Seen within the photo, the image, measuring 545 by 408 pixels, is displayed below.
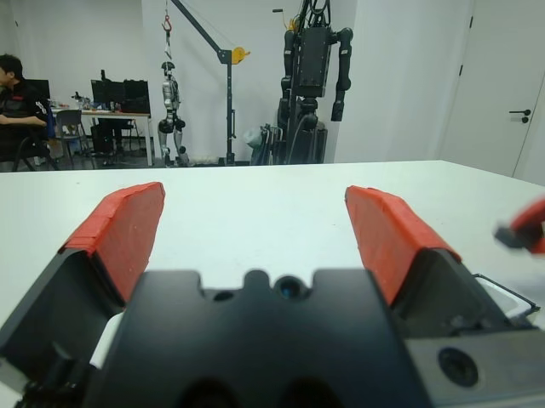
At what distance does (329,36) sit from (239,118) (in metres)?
1.77

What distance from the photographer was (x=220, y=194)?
480 mm

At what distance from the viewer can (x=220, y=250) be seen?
29.6 centimetres

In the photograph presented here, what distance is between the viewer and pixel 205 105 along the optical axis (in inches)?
124.68

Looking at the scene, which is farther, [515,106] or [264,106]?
[264,106]

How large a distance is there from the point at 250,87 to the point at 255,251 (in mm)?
3283

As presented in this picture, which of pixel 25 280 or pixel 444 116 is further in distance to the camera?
pixel 444 116

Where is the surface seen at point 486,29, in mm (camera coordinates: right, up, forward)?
(2164, 1755, 2304)

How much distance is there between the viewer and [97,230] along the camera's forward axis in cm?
7.8

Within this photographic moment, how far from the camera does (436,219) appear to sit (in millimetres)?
414

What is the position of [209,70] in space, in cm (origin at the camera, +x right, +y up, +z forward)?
(-56.9, 170.3, 300.6)

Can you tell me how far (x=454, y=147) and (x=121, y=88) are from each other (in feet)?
13.15

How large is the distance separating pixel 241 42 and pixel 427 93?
2146mm

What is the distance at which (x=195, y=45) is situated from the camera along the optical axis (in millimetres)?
2881

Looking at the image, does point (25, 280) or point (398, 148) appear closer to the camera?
point (25, 280)

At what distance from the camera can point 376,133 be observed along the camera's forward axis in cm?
289.2

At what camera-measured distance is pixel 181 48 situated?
2.88 meters
